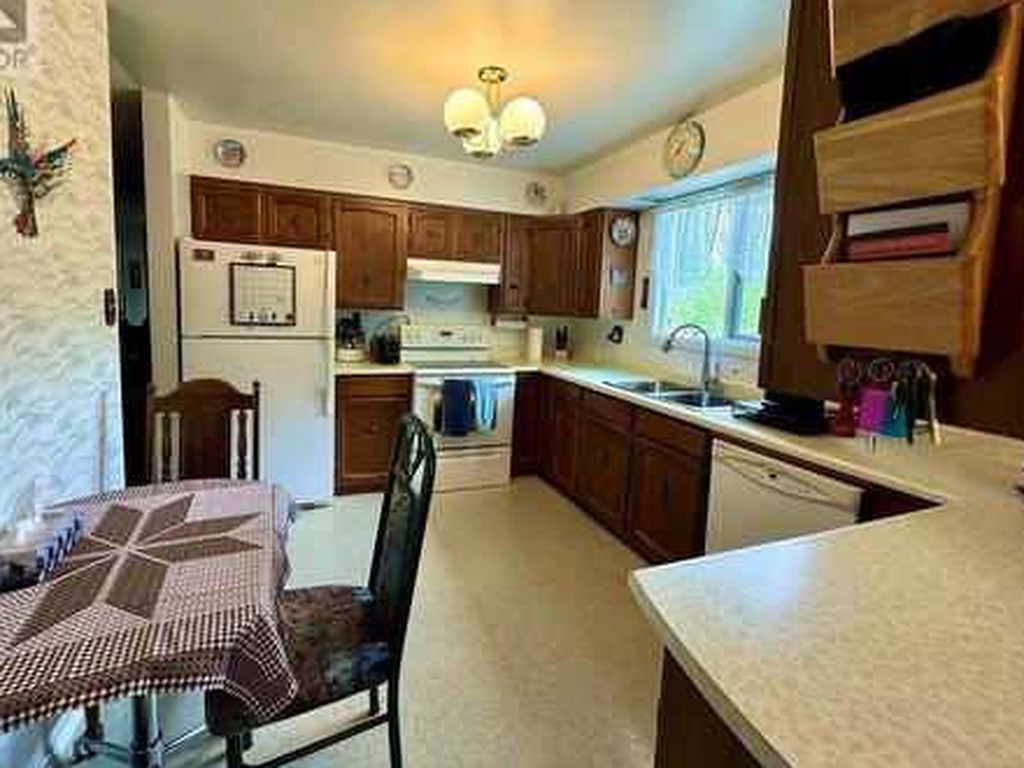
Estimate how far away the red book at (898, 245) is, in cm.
48.9
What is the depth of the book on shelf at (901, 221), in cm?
47.6
